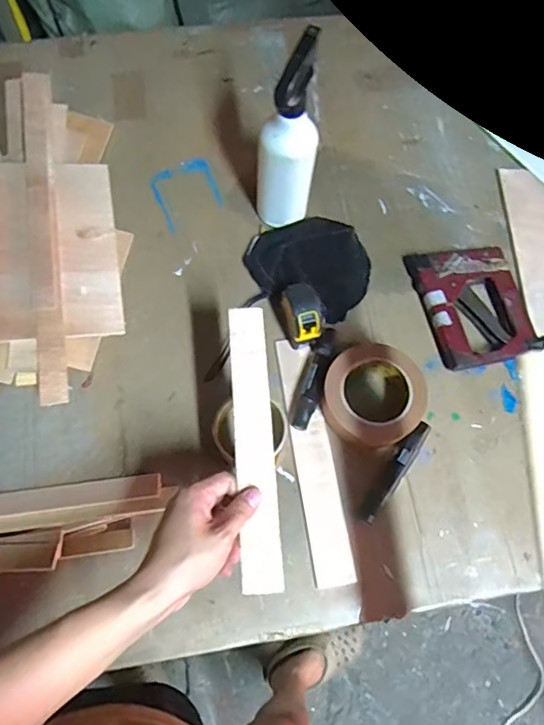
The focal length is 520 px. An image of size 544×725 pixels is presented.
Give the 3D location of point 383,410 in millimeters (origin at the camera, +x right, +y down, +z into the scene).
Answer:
(136, 59, 634)

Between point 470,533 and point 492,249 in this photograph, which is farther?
point 492,249

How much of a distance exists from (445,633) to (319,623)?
0.862 metres

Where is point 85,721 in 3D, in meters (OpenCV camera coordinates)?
(-0.185, 0.357, 0.516)

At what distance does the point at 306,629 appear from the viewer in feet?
1.794

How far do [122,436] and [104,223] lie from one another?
279 millimetres

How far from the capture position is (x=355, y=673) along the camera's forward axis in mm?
1211

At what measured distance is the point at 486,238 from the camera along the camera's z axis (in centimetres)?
73.3

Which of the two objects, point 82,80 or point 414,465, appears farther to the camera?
point 82,80

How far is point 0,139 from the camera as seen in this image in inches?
29.02

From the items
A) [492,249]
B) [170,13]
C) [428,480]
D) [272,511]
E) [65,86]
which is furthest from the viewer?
[170,13]

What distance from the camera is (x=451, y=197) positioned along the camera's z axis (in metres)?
0.753

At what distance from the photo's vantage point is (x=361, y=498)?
0.587 m

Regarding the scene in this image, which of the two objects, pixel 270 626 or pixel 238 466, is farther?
pixel 270 626

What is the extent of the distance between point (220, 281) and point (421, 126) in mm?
406

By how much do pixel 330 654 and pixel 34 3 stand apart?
1.772 metres

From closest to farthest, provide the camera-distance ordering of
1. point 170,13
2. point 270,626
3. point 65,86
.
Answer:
point 270,626, point 65,86, point 170,13

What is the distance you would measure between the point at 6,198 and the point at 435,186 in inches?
22.88

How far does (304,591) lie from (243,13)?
4.561 feet

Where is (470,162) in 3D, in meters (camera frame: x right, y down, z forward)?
(0.297, -0.299, 0.777)

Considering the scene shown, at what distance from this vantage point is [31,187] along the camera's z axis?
65.8 centimetres

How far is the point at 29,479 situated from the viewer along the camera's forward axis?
23.03 inches

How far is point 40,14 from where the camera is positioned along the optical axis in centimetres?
139.5
